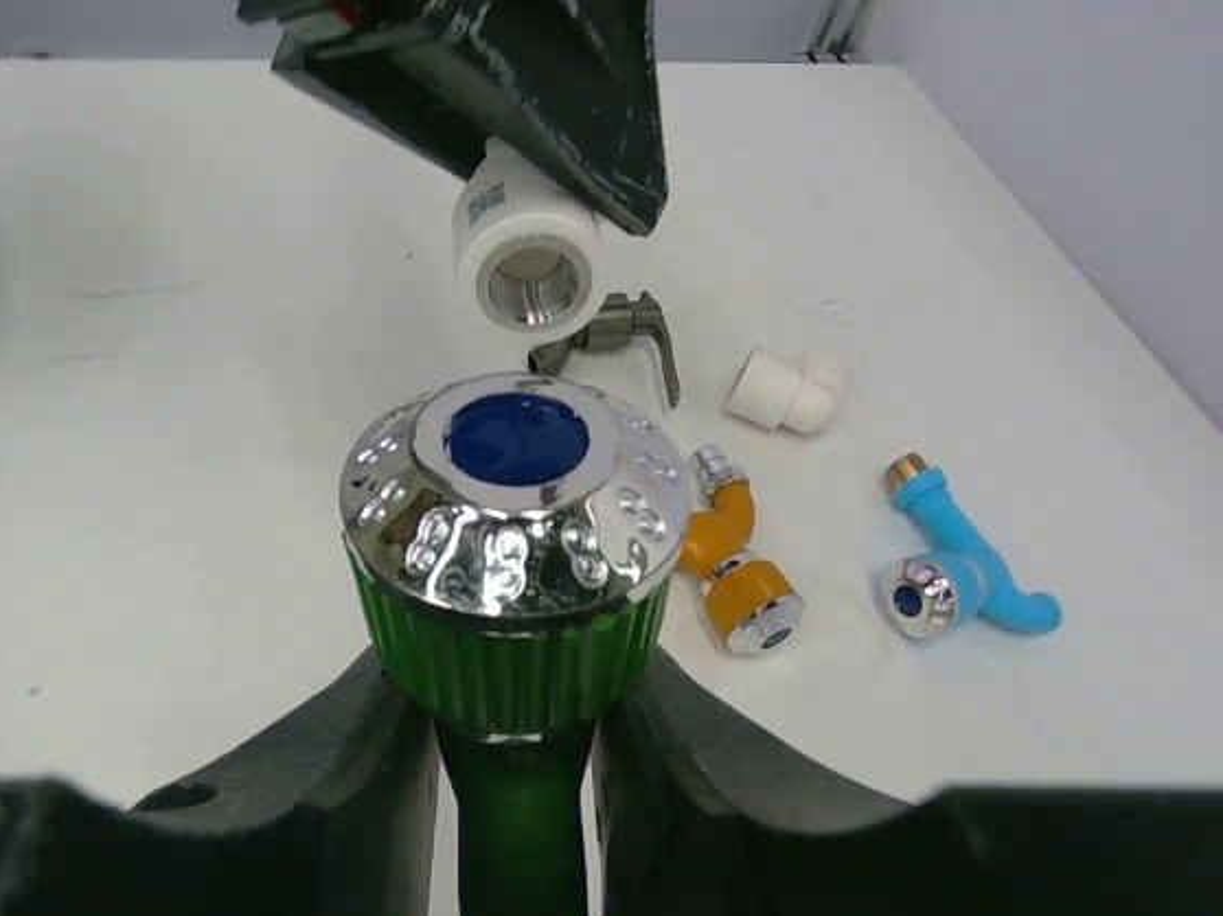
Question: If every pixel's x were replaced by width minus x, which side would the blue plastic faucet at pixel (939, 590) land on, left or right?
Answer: Left.

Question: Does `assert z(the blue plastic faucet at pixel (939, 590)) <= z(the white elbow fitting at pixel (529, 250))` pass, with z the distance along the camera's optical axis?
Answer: No.

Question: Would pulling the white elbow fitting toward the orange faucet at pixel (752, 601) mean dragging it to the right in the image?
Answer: Yes.

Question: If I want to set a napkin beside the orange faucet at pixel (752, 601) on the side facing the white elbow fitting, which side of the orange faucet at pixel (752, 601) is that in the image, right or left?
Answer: Left.

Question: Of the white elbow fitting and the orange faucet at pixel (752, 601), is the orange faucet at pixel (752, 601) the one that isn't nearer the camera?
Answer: Yes.

